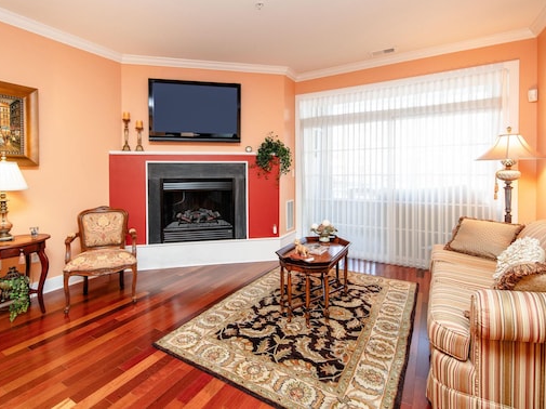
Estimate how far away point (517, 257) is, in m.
1.93
